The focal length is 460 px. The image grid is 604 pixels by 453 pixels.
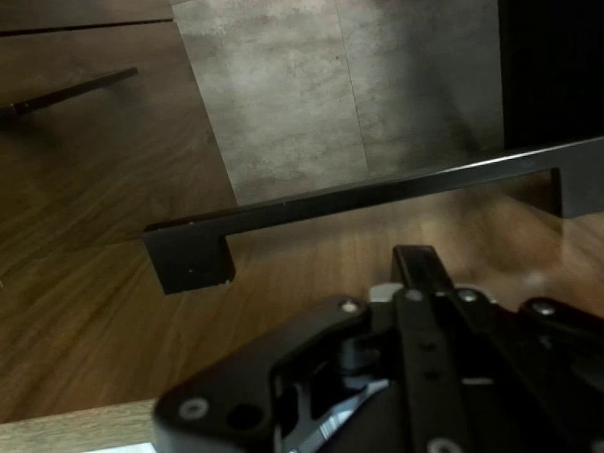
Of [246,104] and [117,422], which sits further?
[246,104]

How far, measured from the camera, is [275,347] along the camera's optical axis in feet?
0.341

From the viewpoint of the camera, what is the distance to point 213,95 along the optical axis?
0.915 metres

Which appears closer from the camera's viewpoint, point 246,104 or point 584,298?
point 584,298

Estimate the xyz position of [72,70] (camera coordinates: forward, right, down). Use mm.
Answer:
(493, -237, -162)

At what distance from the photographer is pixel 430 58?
0.858 meters

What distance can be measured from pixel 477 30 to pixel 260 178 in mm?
504

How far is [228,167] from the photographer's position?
966mm

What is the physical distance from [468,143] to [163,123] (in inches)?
22.83

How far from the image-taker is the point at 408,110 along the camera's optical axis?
897 millimetres

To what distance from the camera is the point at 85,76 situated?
515mm

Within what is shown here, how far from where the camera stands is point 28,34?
44.6 cm

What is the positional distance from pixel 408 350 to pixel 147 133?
0.598 metres

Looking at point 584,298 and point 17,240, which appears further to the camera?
point 17,240

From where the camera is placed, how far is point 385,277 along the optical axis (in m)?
0.182

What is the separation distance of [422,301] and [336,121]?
0.826 m

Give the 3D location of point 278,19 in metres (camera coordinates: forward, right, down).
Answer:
(0.857, -0.043, -0.382)
